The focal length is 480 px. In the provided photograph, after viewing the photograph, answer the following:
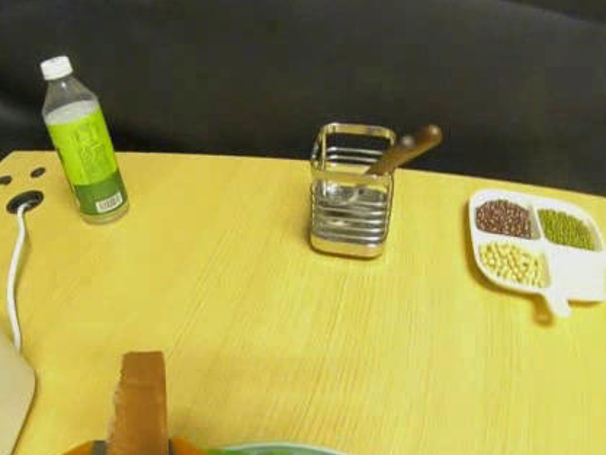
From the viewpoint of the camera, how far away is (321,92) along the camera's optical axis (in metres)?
0.61

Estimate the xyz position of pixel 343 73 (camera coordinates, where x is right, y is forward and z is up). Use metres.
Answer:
(0.064, 0.584, 0.222)

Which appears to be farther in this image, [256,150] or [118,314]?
[256,150]

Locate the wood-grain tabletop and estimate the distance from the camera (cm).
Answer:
[243, 314], 40.1 cm

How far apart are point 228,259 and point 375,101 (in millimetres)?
315

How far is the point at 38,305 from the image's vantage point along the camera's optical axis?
39.9cm

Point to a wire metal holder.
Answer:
[352, 192]

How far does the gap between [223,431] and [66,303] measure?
0.22 meters

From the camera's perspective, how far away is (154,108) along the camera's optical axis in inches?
25.67

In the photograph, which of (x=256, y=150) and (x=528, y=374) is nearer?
(x=528, y=374)

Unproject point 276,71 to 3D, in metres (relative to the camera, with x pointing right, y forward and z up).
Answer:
(-0.022, 0.594, 0.230)

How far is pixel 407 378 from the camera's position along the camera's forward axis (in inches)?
13.56

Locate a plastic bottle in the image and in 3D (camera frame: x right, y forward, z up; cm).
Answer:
[85,143], at (-22.3, 45.7, 10.6)

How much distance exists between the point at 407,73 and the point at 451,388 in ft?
1.39

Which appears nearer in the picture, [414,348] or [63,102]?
[414,348]

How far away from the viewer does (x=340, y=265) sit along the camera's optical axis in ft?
1.52

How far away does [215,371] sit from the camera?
1.134 feet

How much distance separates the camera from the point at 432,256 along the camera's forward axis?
0.47 metres

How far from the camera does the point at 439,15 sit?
0.51 metres

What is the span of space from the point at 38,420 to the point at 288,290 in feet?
0.82
